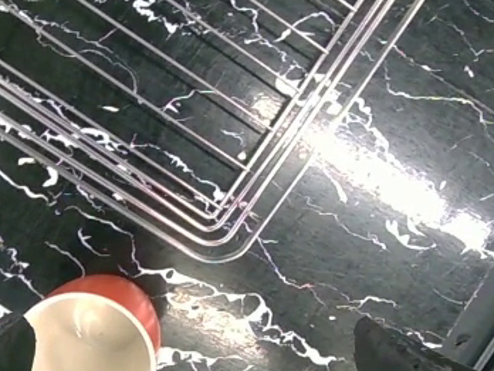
Operator check: the dish rack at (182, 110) left or right of TCP?
Left, I think.
In the direction the fingers point, how far is the dish rack ahead of the jaws? Give it in mm.
238mm in the pointing direction.
